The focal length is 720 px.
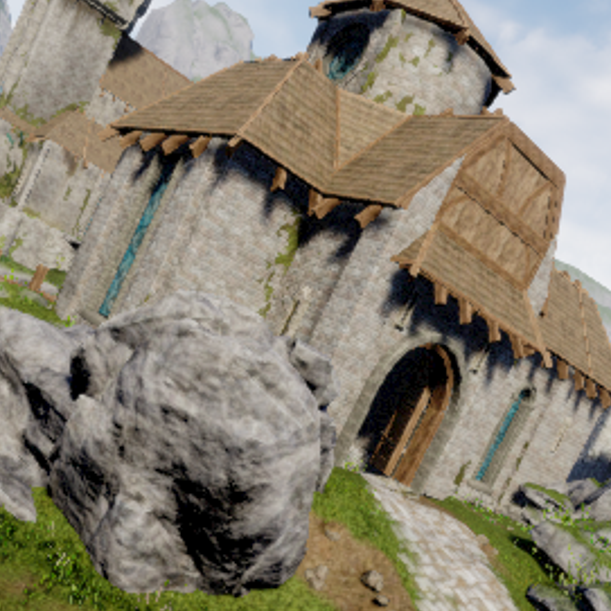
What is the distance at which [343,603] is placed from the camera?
13.1 meters

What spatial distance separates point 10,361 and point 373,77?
12703 millimetres

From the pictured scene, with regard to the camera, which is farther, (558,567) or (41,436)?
(558,567)

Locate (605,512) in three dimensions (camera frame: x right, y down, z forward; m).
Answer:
(10.34, 7.48, 27.54)

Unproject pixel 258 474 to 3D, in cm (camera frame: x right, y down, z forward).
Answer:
(-82, 275, 1157)

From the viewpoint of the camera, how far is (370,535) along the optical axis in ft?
48.0

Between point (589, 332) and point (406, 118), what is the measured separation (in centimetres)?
1414

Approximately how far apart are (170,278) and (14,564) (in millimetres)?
7840

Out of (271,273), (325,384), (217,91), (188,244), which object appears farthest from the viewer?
(217,91)

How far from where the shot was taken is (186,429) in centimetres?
1163

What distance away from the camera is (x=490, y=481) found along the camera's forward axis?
2789 cm

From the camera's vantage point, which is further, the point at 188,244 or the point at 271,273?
the point at 271,273

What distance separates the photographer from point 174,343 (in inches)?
465

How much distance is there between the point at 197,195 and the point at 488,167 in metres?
6.97

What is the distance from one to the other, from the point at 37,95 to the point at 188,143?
134 ft

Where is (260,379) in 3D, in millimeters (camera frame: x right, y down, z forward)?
(-787, 1203, 11567)

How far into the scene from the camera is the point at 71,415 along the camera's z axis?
1296 centimetres

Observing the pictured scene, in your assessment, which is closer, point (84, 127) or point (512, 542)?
point (512, 542)

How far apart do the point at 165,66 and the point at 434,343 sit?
170 ft

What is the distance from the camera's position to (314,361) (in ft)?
44.6

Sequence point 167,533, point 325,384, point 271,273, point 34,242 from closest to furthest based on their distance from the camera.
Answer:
point 167,533 < point 325,384 < point 271,273 < point 34,242

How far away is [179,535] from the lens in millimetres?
12522

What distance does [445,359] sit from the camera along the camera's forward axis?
19553 mm
